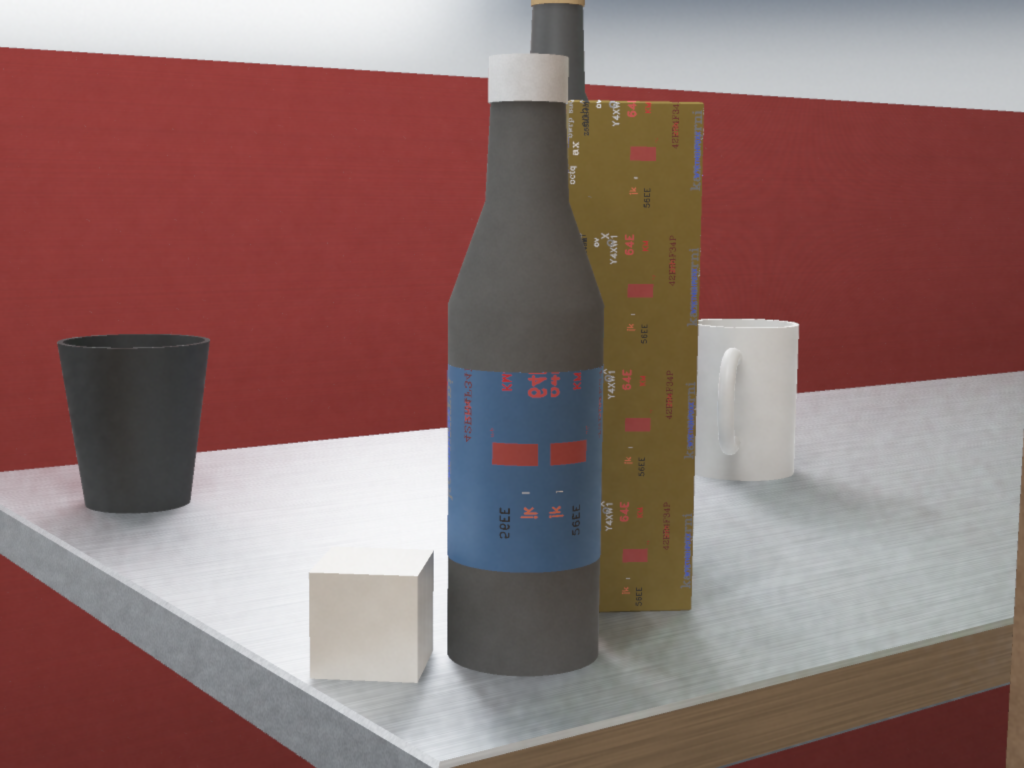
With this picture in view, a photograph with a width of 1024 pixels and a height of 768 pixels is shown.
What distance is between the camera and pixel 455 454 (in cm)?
56.2

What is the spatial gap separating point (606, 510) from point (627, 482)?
0.01 m

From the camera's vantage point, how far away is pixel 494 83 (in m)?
0.55

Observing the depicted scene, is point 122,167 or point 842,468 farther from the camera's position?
point 122,167

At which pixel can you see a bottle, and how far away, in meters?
[525,399], 0.544 meters

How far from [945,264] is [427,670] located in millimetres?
1408

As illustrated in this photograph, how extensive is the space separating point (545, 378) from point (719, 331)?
1.357 feet

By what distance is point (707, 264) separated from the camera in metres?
1.60

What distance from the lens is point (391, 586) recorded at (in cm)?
54.5

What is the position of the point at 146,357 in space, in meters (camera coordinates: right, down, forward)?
(-0.200, -0.015, 0.812)

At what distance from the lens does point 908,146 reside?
176.3 cm

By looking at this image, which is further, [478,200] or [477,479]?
[478,200]

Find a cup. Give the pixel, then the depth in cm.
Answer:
(135, 417), 81.9 cm

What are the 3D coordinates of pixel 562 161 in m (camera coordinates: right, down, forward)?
(0.019, -0.083, 0.554)

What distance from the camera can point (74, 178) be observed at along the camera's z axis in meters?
1.19

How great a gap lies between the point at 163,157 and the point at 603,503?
72.2 cm

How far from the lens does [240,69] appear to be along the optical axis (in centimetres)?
126.3

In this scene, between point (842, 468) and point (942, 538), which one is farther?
point (842, 468)

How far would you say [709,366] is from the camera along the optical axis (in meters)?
0.94
